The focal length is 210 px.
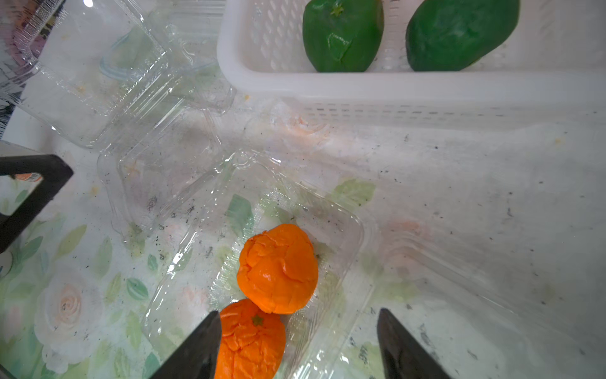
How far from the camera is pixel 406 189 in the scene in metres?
0.195

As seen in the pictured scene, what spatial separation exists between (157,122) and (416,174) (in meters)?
0.316

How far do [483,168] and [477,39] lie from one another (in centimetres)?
9.5

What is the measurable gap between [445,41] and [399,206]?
0.392ft

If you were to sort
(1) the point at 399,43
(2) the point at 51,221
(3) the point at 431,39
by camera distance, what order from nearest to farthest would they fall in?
(3) the point at 431,39, (1) the point at 399,43, (2) the point at 51,221

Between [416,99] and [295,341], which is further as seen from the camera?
[295,341]

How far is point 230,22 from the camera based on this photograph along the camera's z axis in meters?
0.146

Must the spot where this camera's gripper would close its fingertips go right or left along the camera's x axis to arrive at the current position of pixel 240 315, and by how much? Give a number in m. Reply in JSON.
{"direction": "left", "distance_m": 0.046}

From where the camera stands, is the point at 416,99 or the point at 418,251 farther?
the point at 418,251

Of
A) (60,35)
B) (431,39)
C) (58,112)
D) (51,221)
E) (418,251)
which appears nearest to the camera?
(431,39)

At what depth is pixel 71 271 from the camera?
0.885 ft

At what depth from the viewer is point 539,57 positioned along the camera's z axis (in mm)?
186

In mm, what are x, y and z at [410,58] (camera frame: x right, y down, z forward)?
(96, -109, 179)

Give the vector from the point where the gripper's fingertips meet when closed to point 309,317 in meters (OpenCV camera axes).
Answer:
(0.011, 0.052, 0.100)

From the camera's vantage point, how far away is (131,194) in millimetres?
269

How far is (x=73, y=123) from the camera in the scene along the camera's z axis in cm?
32.0

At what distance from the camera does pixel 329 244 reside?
0.663 feet

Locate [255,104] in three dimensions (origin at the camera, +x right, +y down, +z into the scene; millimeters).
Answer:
(-50, -103, 251)

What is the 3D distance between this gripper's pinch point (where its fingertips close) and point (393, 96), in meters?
0.111

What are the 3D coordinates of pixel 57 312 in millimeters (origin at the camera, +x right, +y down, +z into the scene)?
(-298, 133, 263)

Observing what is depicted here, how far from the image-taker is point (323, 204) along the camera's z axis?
21.0 centimetres

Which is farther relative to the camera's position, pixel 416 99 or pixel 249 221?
pixel 249 221

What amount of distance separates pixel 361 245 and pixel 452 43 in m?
0.157

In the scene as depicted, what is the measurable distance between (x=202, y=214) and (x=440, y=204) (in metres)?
0.240

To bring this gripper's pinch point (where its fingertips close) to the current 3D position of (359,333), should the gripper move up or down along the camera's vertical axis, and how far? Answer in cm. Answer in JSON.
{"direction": "down", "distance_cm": 5.8}

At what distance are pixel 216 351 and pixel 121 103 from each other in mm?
356

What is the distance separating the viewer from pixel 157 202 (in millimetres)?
257
